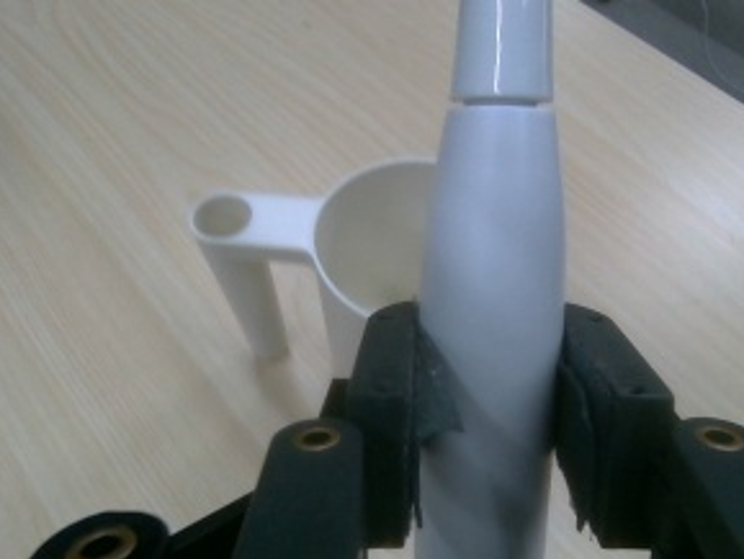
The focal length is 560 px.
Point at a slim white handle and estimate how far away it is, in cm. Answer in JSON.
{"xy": [253, 227], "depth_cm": 18.9}
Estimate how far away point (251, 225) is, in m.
0.19
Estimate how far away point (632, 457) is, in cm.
7.3
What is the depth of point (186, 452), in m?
0.25
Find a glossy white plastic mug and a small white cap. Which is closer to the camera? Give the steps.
Glossy white plastic mug: pixel (351, 233), depth: about 22.1 cm
Small white cap: pixel (503, 39), depth: about 8.4 cm
Depths: 8.4 < 22.1
Closer: small white cap
